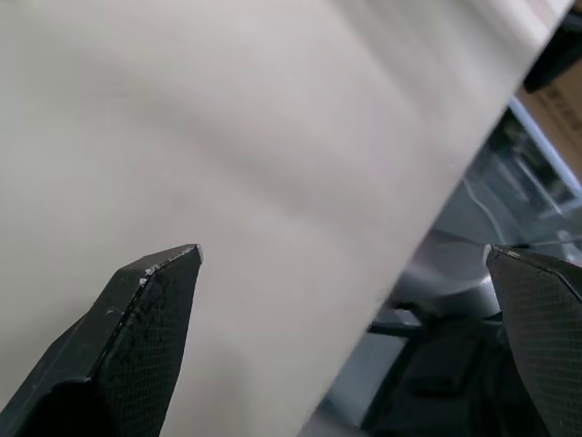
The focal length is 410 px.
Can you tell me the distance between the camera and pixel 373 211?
0.561 ft

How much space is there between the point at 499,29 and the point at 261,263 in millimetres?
319

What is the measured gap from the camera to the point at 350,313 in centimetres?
14.4

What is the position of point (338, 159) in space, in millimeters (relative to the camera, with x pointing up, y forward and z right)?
(25, 171, 20)

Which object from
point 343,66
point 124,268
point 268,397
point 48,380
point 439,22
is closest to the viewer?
point 48,380

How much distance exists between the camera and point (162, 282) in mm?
77

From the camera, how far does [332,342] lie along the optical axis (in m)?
0.14

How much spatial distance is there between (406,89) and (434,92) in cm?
2.6

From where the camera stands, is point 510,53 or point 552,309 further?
point 510,53

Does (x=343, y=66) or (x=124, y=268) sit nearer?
(x=124, y=268)

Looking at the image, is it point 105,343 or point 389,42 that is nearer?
point 105,343

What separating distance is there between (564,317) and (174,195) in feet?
0.34

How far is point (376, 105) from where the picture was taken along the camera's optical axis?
20.0cm

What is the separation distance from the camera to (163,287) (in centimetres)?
7.7

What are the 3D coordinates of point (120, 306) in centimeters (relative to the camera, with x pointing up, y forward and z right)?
(-1.4, 6.6, -2.8)

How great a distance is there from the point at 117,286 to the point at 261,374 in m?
0.06

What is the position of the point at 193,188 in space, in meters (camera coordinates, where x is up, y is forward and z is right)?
(0.009, 0.129, -0.030)

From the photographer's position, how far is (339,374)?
0.13 metres

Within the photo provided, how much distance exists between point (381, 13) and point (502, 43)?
147 millimetres

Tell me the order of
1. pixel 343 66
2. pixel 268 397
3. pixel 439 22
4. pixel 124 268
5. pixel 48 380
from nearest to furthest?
pixel 48 380 → pixel 124 268 → pixel 268 397 → pixel 343 66 → pixel 439 22

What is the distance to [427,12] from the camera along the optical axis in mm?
267

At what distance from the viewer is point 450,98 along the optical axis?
24.2 cm

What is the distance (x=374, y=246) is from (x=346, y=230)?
0.01 m
